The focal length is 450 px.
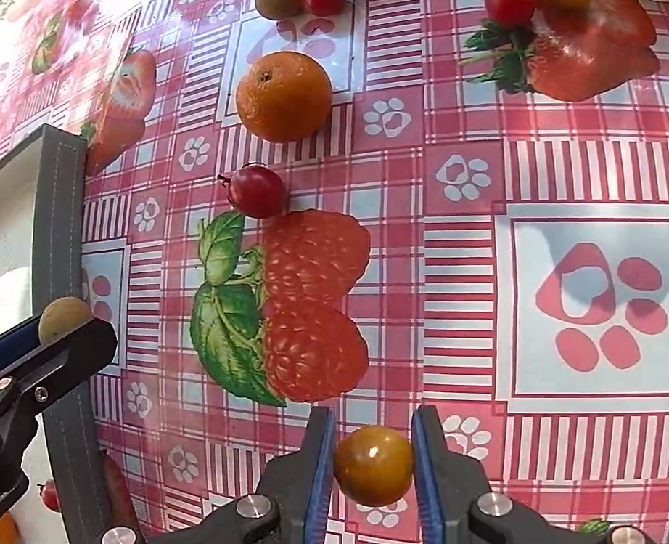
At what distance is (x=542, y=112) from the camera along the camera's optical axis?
14.9 centimetres

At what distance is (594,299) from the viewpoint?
133 mm

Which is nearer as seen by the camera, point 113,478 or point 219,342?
point 219,342

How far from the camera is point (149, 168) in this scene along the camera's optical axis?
8.80 inches

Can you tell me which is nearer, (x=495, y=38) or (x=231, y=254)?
(x=495, y=38)

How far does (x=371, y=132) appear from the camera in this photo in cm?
17.4

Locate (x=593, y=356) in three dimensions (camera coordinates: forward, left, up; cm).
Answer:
(13.1, -8.8, -2.7)

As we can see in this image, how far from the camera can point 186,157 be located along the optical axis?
21.3 cm

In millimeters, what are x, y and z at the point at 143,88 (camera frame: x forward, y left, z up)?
(238, 117, 112)

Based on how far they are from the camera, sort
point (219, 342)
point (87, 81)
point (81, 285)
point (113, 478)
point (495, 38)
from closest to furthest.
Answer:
point (495, 38)
point (219, 342)
point (113, 478)
point (81, 285)
point (87, 81)

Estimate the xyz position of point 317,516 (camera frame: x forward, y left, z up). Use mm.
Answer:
(78, 4, -48)

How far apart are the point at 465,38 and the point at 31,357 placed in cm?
20.2

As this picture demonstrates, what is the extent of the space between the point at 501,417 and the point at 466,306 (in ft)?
0.14

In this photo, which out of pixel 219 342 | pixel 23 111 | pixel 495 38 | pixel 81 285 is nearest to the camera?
pixel 495 38

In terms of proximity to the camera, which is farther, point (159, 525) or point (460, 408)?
point (159, 525)

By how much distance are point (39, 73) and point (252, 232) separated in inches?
12.40

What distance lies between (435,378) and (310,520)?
0.09 metres

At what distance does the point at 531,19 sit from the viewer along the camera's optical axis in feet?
0.51

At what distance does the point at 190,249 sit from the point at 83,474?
14.1 cm

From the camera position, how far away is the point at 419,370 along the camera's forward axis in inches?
6.06

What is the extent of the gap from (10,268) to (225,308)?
0.21 meters

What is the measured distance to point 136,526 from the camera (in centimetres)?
20.1

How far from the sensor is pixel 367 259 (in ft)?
0.55
